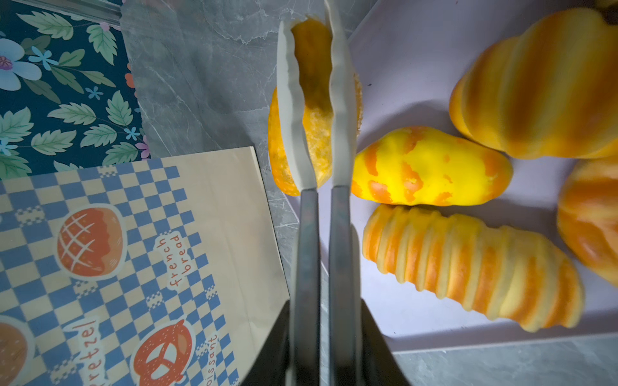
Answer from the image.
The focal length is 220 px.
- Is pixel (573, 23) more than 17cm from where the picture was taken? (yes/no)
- no
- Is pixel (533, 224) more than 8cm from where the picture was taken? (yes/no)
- yes
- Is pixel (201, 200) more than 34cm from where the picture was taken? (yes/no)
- no
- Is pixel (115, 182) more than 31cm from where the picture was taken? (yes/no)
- no
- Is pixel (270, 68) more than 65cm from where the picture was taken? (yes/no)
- no
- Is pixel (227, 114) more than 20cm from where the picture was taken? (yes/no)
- yes
